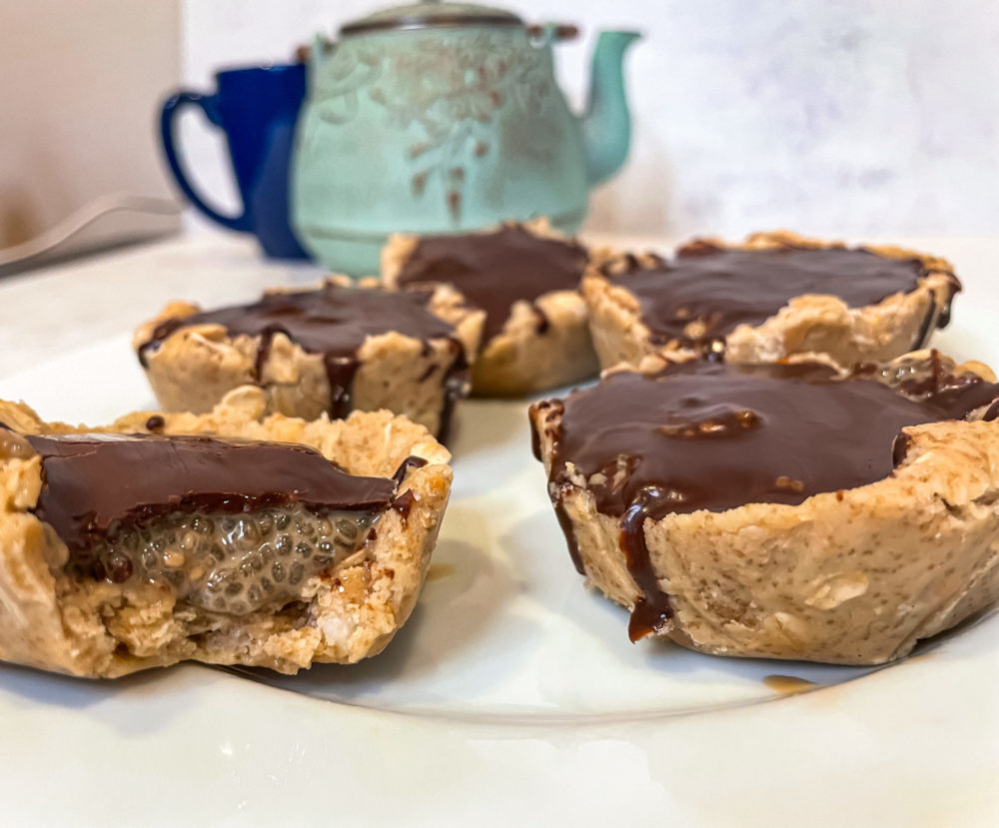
<question>Could you work out the distance between the mug handle at (175,161) and the blue ceramic mug at (250,147)? In centimeters, please. Just the number.</question>
<answer>4.0</answer>
<question>Please determine how far apart the surface at (474,31) and the teapot spout at (606,108) are. In centimeters, please. Just the number.</question>
<answer>8.6</answer>
<question>The surface at (474,31) or the blue ceramic mug at (250,147): which one is farther away from the camera?</question>
<answer>blue ceramic mug at (250,147)</answer>
